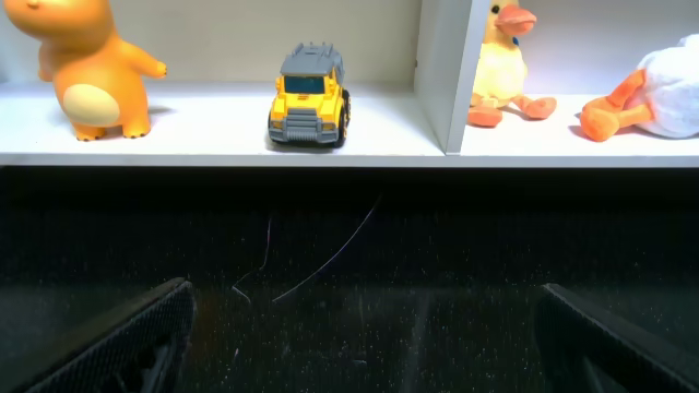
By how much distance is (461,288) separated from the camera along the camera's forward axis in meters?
0.30

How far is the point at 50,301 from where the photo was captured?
28.5cm

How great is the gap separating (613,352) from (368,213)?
319 millimetres

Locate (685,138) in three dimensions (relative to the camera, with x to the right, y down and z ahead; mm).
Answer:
(304, -52, 311)

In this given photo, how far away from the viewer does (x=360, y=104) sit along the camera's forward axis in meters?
0.39

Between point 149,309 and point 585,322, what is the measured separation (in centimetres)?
9.9

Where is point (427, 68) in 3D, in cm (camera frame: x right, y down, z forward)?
(8.8, -13.2, 36.2)

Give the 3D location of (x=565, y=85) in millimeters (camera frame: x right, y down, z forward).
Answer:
(265, -132, 416)

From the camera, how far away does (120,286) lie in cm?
29.8

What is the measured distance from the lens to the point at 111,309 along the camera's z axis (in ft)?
0.91

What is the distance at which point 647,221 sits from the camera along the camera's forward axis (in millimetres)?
376

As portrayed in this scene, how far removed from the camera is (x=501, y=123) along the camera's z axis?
1.126 ft

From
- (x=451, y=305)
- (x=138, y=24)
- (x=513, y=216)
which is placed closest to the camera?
(x=451, y=305)

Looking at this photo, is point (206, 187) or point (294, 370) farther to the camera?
point (206, 187)

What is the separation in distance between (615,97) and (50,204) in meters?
0.60

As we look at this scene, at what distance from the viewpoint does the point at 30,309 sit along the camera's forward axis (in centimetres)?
27.9

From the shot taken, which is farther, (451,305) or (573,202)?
(573,202)

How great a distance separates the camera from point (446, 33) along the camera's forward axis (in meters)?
0.30

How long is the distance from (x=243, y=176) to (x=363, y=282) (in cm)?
22.9

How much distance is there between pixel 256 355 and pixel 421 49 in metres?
0.35

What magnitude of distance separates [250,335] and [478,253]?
21.5 cm

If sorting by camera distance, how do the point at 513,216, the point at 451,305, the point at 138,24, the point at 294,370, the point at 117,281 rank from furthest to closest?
the point at 138,24
the point at 513,216
the point at 117,281
the point at 451,305
the point at 294,370
